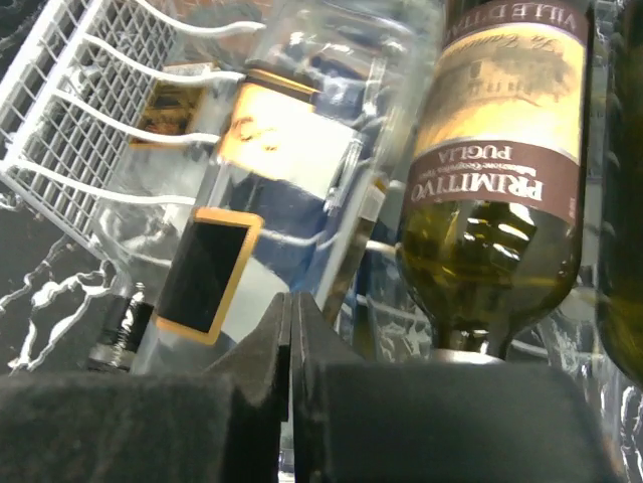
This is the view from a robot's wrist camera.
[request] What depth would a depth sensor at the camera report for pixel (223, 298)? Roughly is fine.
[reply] The distance from the camera to pixel (223, 298) is 160 mm.
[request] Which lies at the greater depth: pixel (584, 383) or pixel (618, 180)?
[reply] Of pixel (584, 383) and pixel (618, 180), the one sitting further away is pixel (584, 383).
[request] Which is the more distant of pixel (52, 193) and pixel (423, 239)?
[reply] Depth comparison of pixel (52, 193) and pixel (423, 239): the farther is pixel (52, 193).
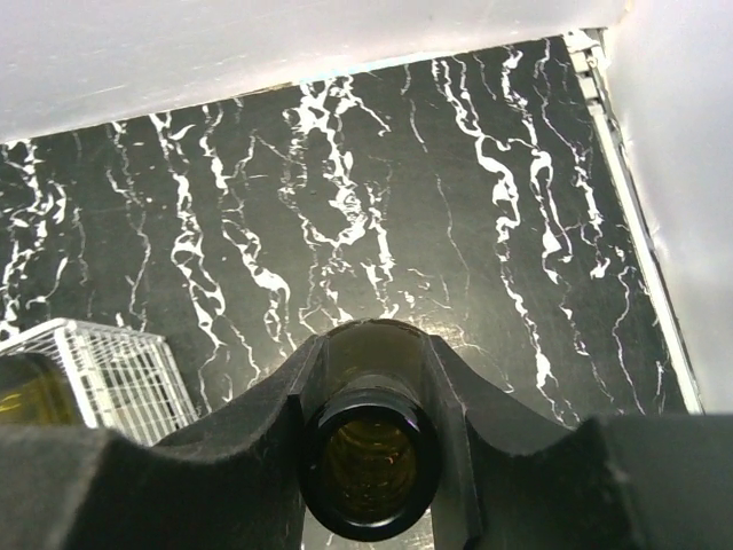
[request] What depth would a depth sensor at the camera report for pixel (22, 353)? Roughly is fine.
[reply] The distance from the camera to pixel (22, 353) is 263 mm.
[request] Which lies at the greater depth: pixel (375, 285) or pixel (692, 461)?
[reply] Of pixel (375, 285) and pixel (692, 461), the one sitting further away is pixel (375, 285).
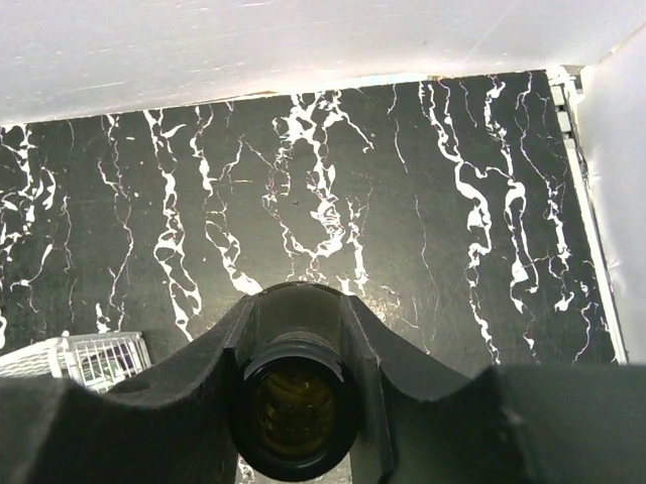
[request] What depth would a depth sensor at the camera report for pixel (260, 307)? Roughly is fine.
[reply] The distance from the camera to pixel (260, 307) is 133 mm.
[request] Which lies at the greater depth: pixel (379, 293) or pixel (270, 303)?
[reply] Of pixel (379, 293) and pixel (270, 303), the one sitting further away is pixel (379, 293).
